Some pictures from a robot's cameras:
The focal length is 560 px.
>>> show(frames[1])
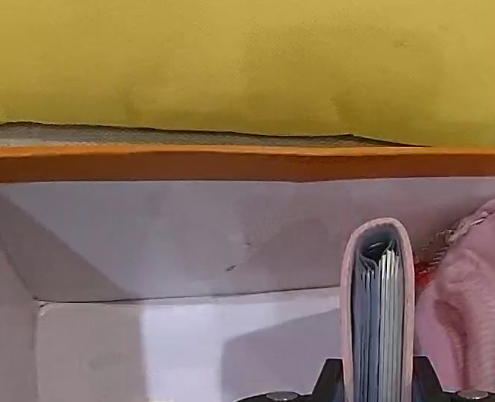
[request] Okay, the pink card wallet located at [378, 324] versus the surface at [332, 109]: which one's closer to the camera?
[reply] The pink card wallet located at [378, 324] is closer to the camera.
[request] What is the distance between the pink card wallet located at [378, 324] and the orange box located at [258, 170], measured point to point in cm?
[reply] My estimate is 5.3 cm.
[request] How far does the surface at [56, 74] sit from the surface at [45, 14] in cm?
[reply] They're about 2.8 cm apart.
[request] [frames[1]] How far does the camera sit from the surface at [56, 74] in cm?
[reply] 24.6 cm.
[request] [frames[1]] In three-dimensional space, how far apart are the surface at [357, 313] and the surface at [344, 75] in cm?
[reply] Estimated: 14.4 cm.
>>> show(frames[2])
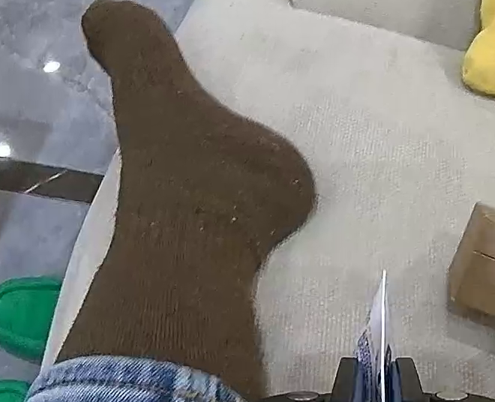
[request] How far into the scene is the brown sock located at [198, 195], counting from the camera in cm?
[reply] Looks like 28.2 cm.
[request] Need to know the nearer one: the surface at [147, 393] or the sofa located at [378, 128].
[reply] Pretty sure it's the surface at [147, 393].
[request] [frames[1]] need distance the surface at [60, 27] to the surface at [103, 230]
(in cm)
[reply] They're about 11.2 cm apart.
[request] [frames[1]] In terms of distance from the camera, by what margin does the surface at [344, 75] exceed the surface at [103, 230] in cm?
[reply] 7.7 cm.
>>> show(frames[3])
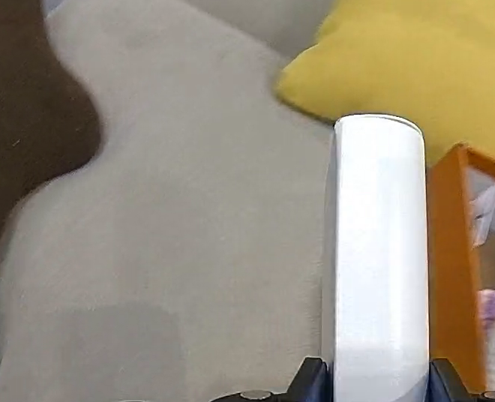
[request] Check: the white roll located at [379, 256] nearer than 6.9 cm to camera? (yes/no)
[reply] No
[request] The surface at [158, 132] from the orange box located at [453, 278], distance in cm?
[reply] Roughly 25.2 cm.
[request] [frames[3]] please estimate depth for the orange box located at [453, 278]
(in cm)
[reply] Roughly 28.4 cm from the viewpoint.
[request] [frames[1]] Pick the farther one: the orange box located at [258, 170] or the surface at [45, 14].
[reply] Farther: the surface at [45, 14]
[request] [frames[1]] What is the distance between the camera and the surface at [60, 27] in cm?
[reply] I'd say 23.5 cm.
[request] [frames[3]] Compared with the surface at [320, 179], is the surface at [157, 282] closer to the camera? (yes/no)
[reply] Yes
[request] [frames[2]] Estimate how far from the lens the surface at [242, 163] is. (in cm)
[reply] 30.3 cm, roughly.
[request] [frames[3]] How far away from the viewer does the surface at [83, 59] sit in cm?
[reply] Its depth is about 45.6 cm.
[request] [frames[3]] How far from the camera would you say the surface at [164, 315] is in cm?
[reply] Roughly 34.8 cm from the viewpoint.
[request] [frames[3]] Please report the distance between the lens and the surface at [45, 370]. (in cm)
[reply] About 30.5 cm from the camera.
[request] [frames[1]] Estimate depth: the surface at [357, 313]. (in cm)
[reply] It's roughly 13.7 cm from the lens.
